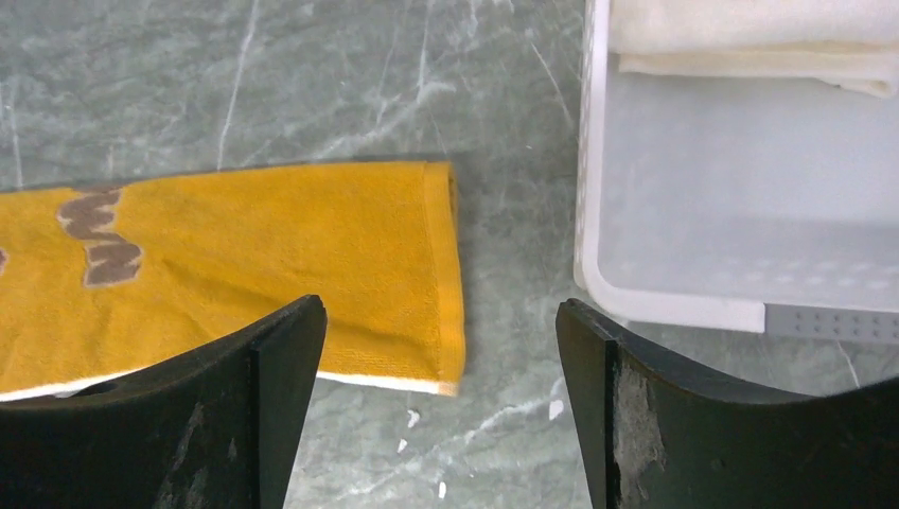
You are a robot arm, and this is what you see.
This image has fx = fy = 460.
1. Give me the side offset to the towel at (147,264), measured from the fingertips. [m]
left 0.18 meters
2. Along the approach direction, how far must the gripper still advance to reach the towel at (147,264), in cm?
8 centimeters
